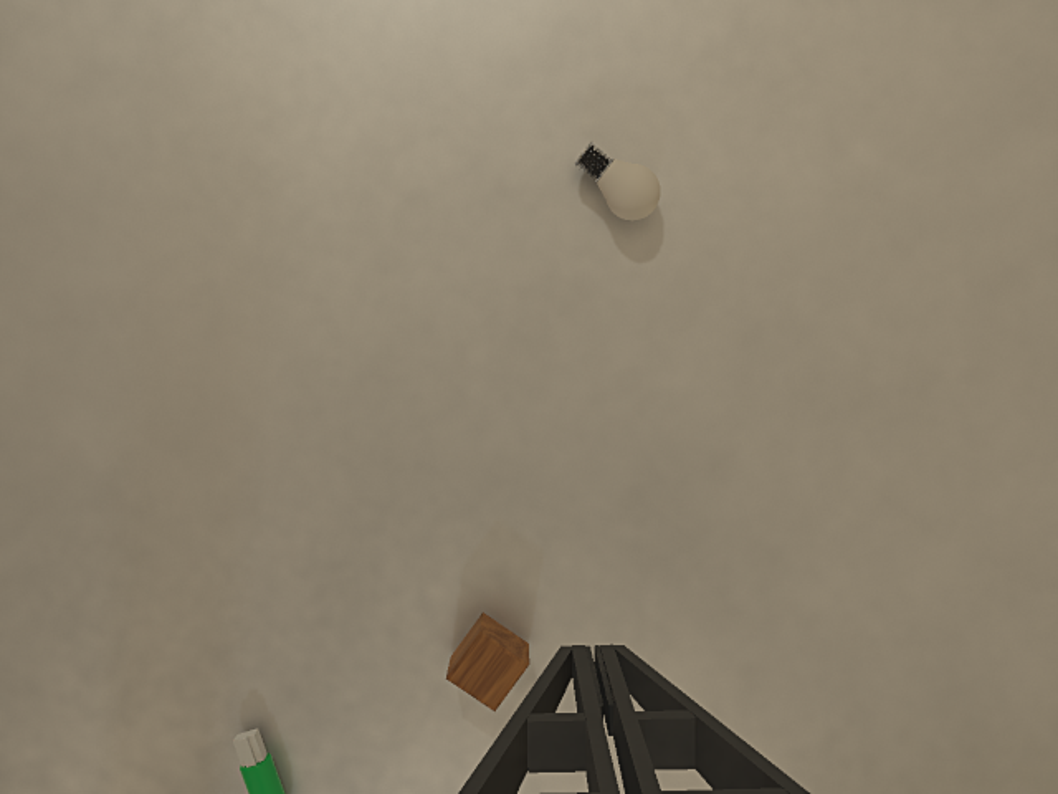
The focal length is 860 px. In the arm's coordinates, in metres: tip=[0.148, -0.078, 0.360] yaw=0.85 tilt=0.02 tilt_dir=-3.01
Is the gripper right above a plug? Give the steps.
Plug: pixel (257, 765)
Where the gripper would land: (546, 414)
Error right in the image ≈ -0.150 m
Error up in the image ≈ -0.177 m
Image right, in the arm's axes = (cos(yaw), sin(yaw)) = (cos(0.85), sin(0.85)) = (0.660, 0.751)
Image up, in the arm's axes = (-sin(yaw), cos(yaw)) = (-0.751, 0.660)
Move = error right × image right + error up × image up = -0.150 × (0.660, 0.751) + (-0.177) × (-0.751, 0.660) = (0.034, -0.229) m
New position = tip + move = (0.148, -0.078) + (0.034, -0.229) = (0.182, -0.307) m
Length of the move = √(0.034² + (-0.229)²) = 0.232 m
Lined up (within 0.02 m)? 0.232 ≥ 0.02, so no
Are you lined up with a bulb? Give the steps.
Bulb: pixel (622, 184)
Where the gripper would land: (546, 414)
Error right in the image ≈ 0.035 m
Error up in the image ≈ 0.110 m
Image right, in the arm's axes = (cos(yaw), sin(yaw)) = (cos(0.85), sin(0.85)) = (0.660, 0.751)
Image up, in the arm's axes = (-sin(yaw), cos(yaw)) = (-0.751, 0.660)
Move = error right × image right + error up × image up = 0.035 × (0.660, 0.751) + 0.110 × (-0.751, 0.660) = (-0.060, 0.099) m
New position = tip + move = (0.148, -0.078) + (-0.060, 0.099) = (0.088, 0.021) m
Length of the move = √((-0.060)² + 0.099²) = 0.116 m
Lined up (within 0.02 m)? 0.116 ≥ 0.02, so no
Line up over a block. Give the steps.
Block: pixel (488, 662)
Where the gripper would land: (546, 414)
Error right in the image ≈ -0.029 m
Error up in the image ≈ -0.116 m
Image right, in the arm's axes = (cos(yaw), sin(yaw)) = (cos(0.85), sin(0.85)) = (0.660, 0.751)
Image up, in the arm's axes = (-sin(yaw), cos(yaw)) = (-0.751, 0.660)
Move = error right × image right + error up × image up = -0.029 × (0.660, 0.751) + (-0.116) × (-0.751, 0.660) = (0.068, -0.098) m
New position = tip + move = (0.148, -0.078) + (0.068, -0.098) = (0.216, -0.176) m
Length of the move = √(0.068² + (-0.098)²) = 0.119 m
Lined up to begin with (within 0.02 m)? 0.119 ≥ 0.02, so no
